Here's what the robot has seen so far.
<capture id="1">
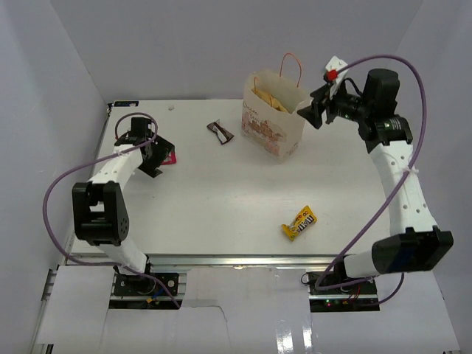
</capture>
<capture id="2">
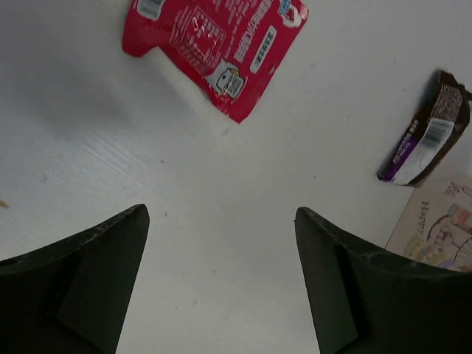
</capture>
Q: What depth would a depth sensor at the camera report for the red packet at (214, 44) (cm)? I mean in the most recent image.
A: The camera is 17.0 centimetres from the red packet at (214, 44).
